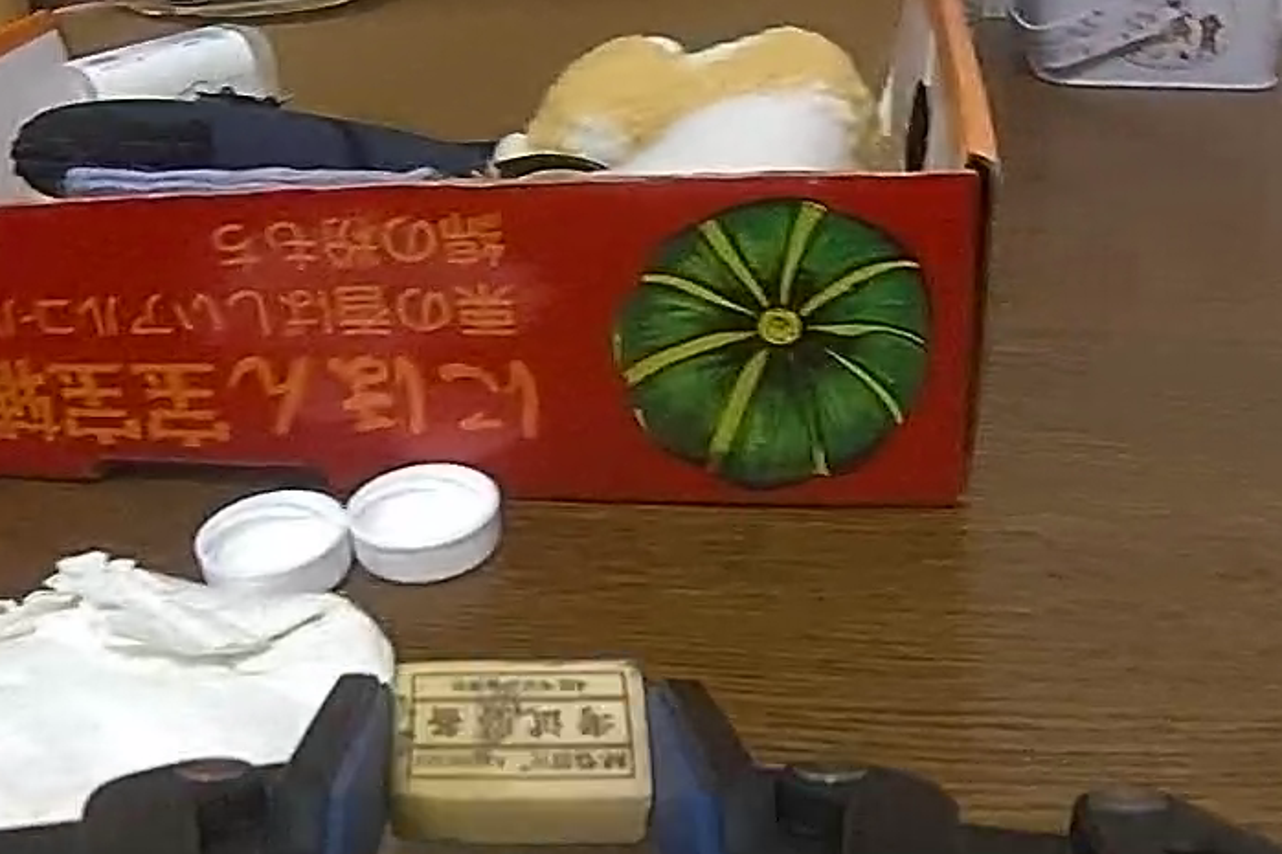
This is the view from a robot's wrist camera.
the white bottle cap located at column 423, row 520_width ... 3 cm.
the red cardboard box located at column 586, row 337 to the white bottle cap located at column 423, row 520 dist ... 5 cm.
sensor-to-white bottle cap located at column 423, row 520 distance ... 27 cm.
